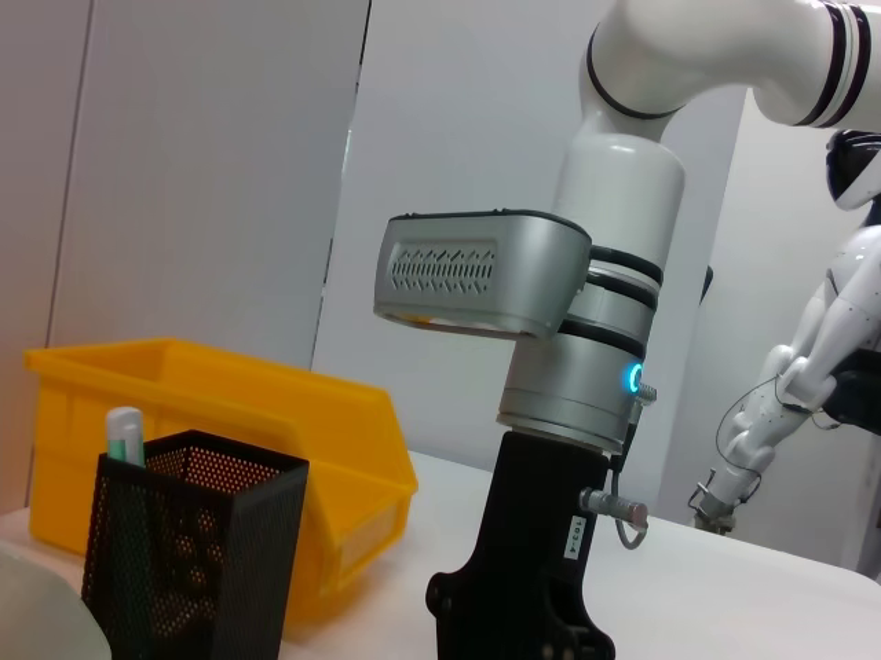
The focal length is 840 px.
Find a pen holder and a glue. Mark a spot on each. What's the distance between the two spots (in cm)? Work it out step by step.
Pen holder: at (194, 552), depth ≈ 36.3 cm
Glue: at (125, 435), depth ≈ 38.2 cm
Offset across the image ≈ 6.0 cm
Depth offset = 38.2 - 36.3 = 1.9 cm
Straight-line distance = sqrt(offset across the image^2 + depth offset^2) = sqrt(6.0^2 + 1.9^2) = 6.3 cm
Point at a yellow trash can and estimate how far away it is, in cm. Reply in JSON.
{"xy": [277, 428], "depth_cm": 45.1}
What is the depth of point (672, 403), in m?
0.862
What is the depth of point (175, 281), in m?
0.681
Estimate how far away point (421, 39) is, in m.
0.889
